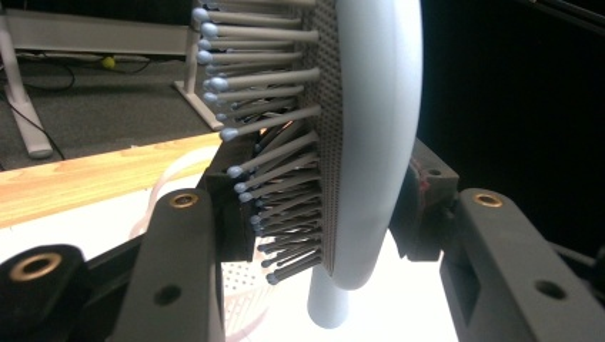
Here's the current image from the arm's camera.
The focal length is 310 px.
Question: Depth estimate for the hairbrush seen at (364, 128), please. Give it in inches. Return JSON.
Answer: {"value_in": 2.6}

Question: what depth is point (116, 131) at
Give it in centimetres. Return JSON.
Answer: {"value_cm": 136.8}

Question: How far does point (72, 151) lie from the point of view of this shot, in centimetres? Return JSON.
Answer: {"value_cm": 120.6}

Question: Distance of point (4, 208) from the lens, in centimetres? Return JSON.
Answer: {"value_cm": 31.2}

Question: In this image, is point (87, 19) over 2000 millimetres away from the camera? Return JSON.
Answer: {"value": false}

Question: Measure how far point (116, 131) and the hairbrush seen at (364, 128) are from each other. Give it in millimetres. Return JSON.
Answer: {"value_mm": 1560}

